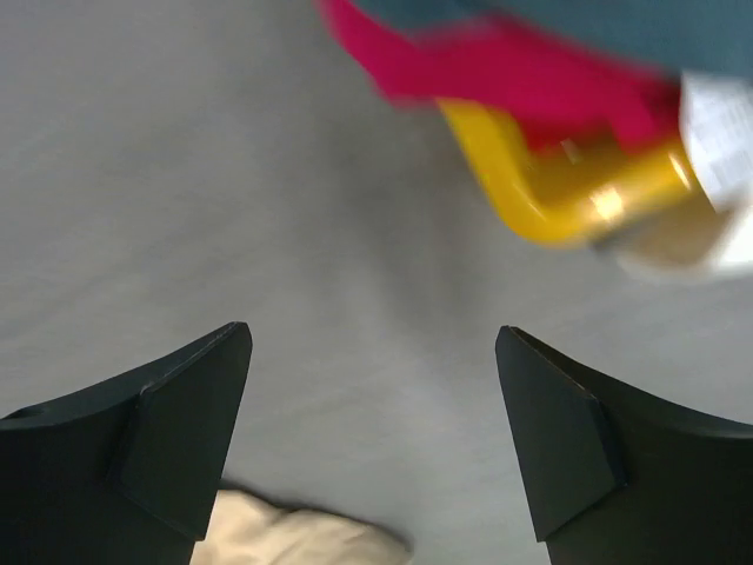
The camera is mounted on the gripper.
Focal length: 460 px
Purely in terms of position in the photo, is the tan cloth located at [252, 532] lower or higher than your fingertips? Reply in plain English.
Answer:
In the photo, the tan cloth located at [252, 532] appears lower than the fingertips.
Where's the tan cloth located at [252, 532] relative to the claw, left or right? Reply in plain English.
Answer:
Left, no doubt.
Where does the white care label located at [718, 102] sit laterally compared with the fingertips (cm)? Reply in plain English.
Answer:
My estimate is 8.9 centimetres to the right.
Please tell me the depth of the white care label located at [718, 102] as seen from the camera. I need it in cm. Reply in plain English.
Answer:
Looks like 11.5 centimetres.
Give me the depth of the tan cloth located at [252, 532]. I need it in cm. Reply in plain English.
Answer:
It's 27.0 centimetres away.
